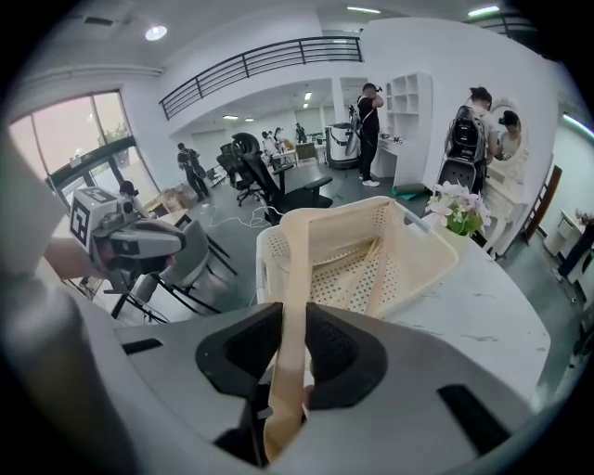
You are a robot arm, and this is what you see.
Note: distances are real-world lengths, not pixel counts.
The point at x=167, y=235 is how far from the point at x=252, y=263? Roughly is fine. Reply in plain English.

~1.4 m

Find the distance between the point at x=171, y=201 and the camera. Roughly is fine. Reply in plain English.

It's about 3.2 m away.

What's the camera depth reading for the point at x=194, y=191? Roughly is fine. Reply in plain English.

Approximately 3.7 m.

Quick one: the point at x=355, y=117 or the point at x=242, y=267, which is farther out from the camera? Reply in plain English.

That's the point at x=355, y=117.

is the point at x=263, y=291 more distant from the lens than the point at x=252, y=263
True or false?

False

